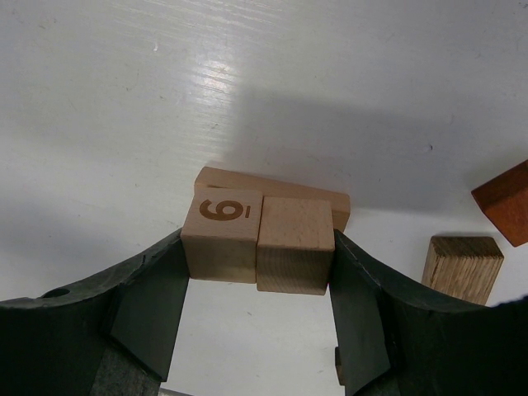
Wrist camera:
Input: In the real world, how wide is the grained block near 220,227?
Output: approx. 30 mm
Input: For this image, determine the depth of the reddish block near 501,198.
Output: approx. 137 mm
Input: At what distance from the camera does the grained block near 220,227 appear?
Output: approx. 129 mm
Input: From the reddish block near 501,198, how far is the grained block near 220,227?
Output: approx. 119 mm
